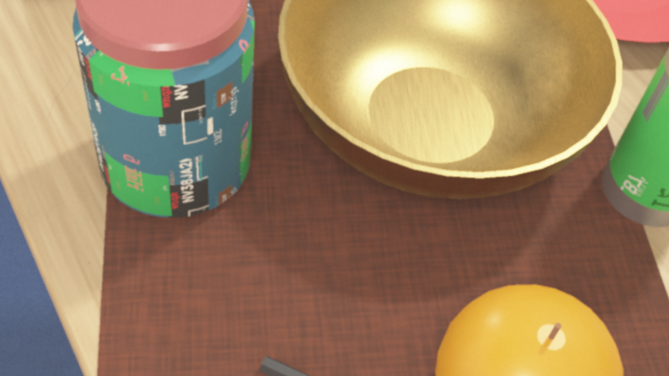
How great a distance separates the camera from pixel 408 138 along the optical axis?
0.521 metres

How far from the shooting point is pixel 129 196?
0.466m

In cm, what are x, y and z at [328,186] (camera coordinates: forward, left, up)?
(50.2, 0.3, 0.1)

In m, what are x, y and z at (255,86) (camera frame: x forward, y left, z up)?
(0.540, 0.046, 0.060)

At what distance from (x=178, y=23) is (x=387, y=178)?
130mm

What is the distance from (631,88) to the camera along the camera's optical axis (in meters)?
0.569

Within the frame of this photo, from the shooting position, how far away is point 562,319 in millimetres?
381

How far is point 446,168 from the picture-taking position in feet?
1.674

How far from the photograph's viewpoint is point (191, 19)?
1.281ft

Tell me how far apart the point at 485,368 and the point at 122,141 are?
195mm

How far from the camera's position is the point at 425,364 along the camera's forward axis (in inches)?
17.46

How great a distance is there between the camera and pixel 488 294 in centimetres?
40.4

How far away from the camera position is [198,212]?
0.475 meters

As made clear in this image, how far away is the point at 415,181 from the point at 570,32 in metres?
0.156

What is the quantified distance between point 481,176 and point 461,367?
0.317 feet

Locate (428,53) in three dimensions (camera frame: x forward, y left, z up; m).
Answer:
(0.561, -0.057, 0.082)
